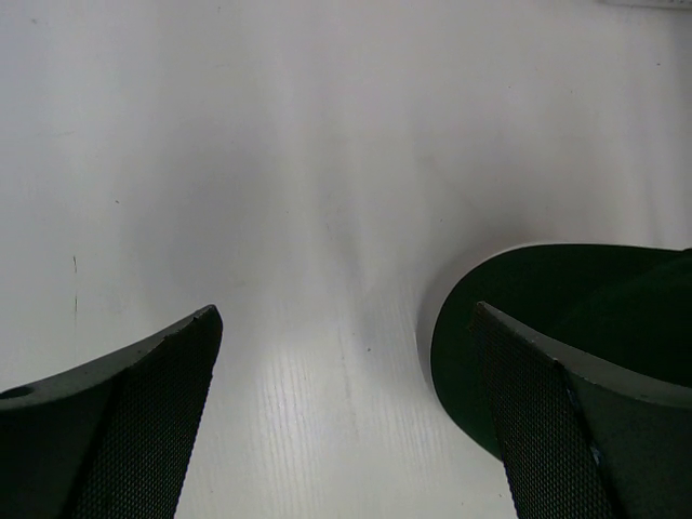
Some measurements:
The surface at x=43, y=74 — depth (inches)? Roughly 10.3 inches from the viewpoint.
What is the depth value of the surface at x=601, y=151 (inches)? I'd say 13.8 inches.
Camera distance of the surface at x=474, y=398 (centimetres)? Maybe 25.2 centimetres.
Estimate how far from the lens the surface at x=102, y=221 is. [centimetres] Its depth is about 26.5 centimetres.
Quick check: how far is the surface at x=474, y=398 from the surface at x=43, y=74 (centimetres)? The distance is about 33.1 centimetres.
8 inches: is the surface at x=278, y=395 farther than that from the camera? Yes
